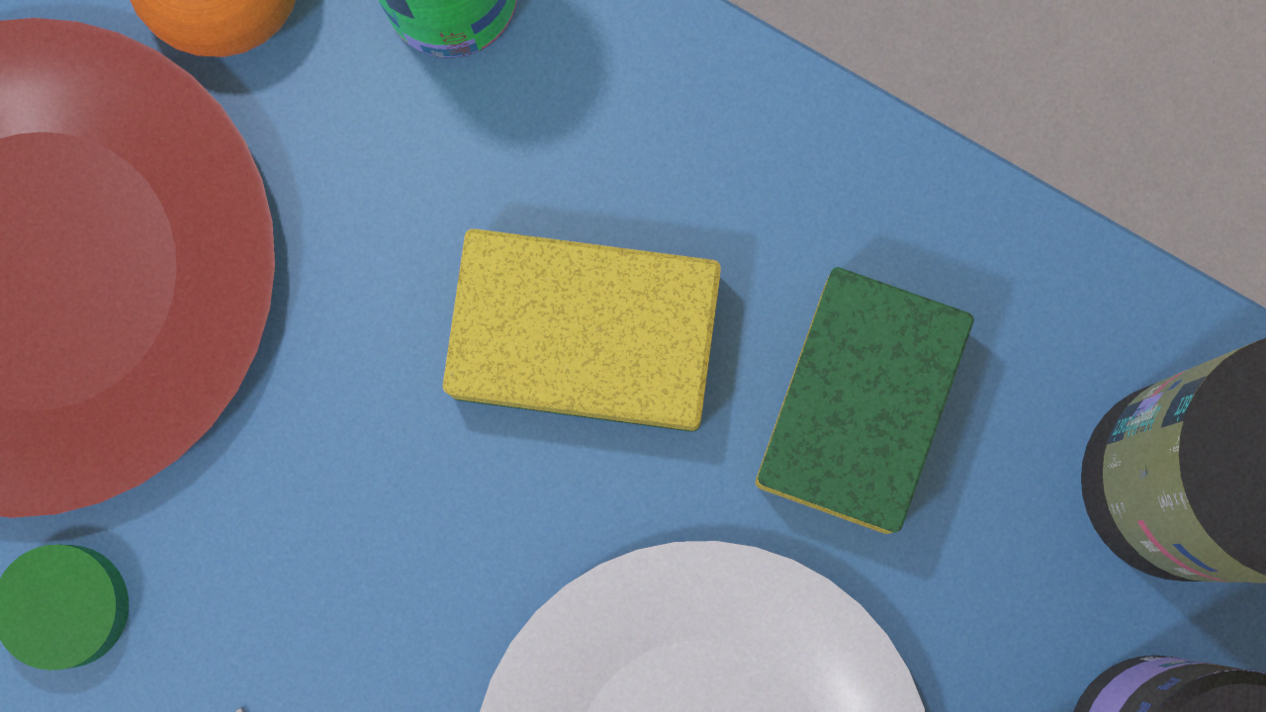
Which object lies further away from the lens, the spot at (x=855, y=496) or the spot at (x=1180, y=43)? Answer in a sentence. As for the spot at (x=855, y=496) and the spot at (x=1180, y=43), the farther away is the spot at (x=1180, y=43).
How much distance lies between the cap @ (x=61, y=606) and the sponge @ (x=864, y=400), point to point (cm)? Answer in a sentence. The real-world distance between the cap @ (x=61, y=606) and the sponge @ (x=864, y=400) is approximately 30.9cm.
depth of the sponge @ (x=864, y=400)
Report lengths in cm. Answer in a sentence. The scene depth at the sponge @ (x=864, y=400) is 71.4cm.
